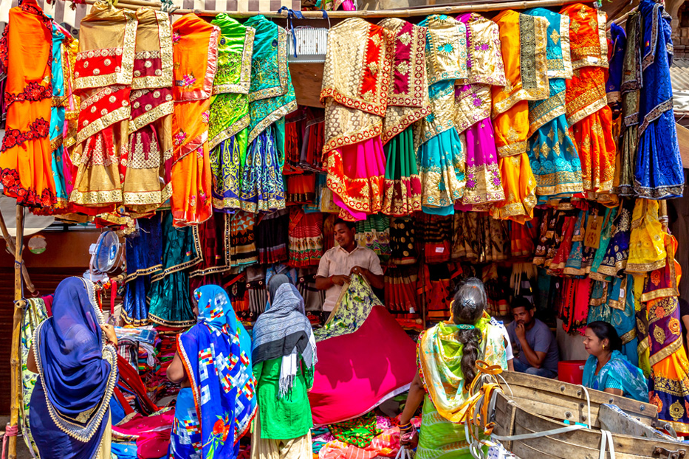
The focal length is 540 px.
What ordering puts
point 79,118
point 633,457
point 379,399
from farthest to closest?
point 379,399, point 79,118, point 633,457

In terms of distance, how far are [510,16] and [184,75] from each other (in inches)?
97.1

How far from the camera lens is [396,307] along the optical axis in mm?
5909

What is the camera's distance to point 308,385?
4.18 meters

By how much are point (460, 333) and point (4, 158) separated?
10.5 ft

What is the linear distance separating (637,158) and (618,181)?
0.22 metres

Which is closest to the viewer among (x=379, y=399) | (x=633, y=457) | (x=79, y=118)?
(x=633, y=457)

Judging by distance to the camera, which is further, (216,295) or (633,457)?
(216,295)

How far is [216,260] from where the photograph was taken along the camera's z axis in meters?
6.13

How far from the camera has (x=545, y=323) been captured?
573 cm

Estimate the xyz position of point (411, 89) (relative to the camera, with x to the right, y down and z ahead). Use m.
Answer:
(0.50, -1.03, 3.97)

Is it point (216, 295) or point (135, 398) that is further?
point (135, 398)

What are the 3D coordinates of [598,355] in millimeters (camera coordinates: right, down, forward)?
(1983, 984, 4222)

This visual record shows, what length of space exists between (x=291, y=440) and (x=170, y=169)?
2.18 metres

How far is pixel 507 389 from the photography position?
2951 mm

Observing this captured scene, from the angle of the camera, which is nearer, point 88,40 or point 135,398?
point 88,40

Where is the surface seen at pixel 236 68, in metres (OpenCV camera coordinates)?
(-0.80, -1.19, 3.96)

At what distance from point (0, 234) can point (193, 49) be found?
9.37 ft

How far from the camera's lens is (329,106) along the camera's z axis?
155 inches

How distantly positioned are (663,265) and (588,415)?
1.82 metres

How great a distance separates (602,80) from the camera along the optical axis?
4.08 metres

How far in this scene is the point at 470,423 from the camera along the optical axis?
10.2 ft

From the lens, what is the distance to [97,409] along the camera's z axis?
141 inches
